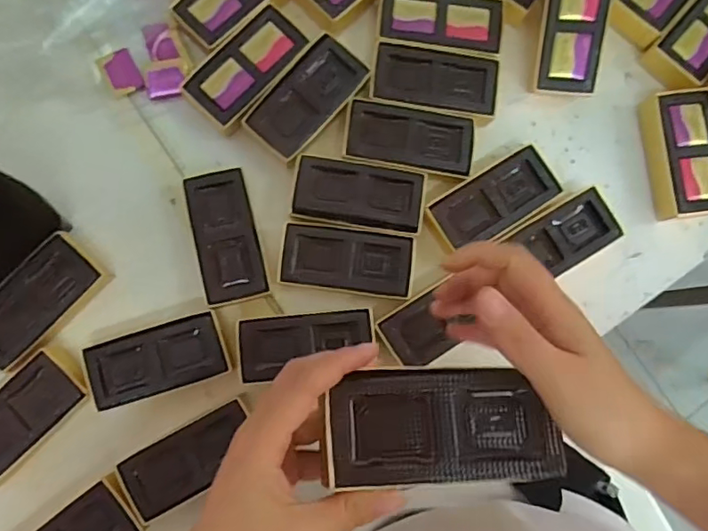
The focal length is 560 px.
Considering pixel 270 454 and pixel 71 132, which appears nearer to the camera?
pixel 270 454

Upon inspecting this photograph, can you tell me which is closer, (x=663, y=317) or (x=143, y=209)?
(x=143, y=209)

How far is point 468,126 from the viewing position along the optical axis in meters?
0.498

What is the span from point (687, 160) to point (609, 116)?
8.0 centimetres

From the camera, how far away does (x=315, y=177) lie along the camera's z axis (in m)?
0.485

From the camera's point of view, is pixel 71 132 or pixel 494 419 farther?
pixel 71 132

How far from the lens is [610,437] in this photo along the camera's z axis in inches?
9.62

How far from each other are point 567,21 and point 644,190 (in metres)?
0.174

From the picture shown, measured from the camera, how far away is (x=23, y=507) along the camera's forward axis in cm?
47.3

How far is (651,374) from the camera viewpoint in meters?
1.257

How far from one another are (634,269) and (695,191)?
0.086 meters

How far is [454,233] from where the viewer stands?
486 millimetres

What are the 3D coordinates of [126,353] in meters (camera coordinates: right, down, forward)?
(-0.194, 0.075, 0.475)

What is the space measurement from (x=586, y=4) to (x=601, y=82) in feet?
0.276

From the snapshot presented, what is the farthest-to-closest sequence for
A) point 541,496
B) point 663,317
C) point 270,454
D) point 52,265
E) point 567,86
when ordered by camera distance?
point 663,317 → point 567,86 → point 52,265 → point 541,496 → point 270,454

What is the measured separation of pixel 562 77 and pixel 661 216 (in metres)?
0.158

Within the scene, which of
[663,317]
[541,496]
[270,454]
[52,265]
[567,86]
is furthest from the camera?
[663,317]

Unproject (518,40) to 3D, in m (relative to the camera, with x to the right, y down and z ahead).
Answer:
(0.156, -0.214, 0.529)

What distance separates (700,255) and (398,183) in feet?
0.972

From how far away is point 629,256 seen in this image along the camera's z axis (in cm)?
53.0

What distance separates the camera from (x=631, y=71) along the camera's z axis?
54.2 cm

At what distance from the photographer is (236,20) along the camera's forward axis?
1.635 ft

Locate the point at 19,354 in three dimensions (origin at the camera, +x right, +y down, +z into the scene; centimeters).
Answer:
(-27.6, 7.3, 45.6)
